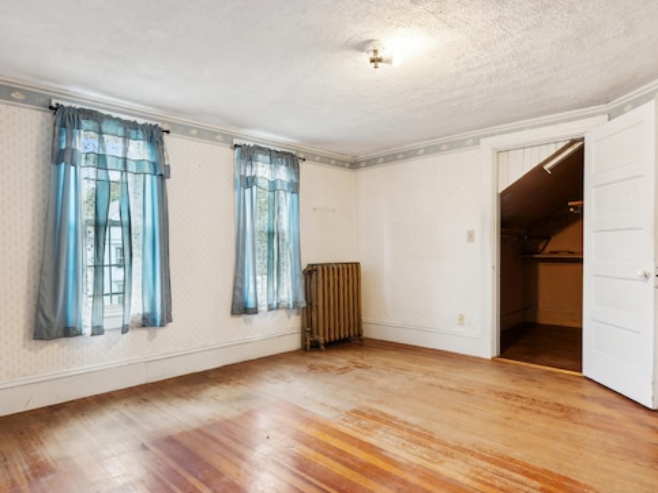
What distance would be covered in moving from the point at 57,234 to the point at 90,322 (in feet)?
2.36

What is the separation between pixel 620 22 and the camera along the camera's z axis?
7.95 feet

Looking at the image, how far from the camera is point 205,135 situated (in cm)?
398

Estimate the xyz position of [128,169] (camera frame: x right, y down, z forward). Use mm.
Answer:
(-1675, -641, 3309)

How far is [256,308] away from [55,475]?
2.41 meters

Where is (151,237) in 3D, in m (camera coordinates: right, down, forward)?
(-1.54, -0.08, 3.45)

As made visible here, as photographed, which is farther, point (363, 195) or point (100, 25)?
point (363, 195)

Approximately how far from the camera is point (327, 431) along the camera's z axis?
2.62 m

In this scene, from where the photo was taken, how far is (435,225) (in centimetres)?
493

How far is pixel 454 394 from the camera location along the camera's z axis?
3356 mm

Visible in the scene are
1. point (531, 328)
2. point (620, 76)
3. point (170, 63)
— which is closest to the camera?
point (170, 63)

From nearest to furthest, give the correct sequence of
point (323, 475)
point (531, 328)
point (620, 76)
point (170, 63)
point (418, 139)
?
point (323, 475) → point (170, 63) → point (620, 76) → point (418, 139) → point (531, 328)

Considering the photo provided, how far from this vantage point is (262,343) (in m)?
4.46

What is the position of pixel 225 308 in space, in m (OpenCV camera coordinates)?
(-1.07, 0.64, 4.13)

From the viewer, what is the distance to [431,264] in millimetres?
4955

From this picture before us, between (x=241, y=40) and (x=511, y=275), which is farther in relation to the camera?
(x=511, y=275)

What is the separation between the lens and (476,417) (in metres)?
2.90

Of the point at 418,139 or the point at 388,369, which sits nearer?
the point at 388,369

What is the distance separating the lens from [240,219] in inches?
164

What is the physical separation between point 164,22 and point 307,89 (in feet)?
4.13

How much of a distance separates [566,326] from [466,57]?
4.96m

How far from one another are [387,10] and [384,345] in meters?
3.80

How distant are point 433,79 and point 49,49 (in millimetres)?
2578
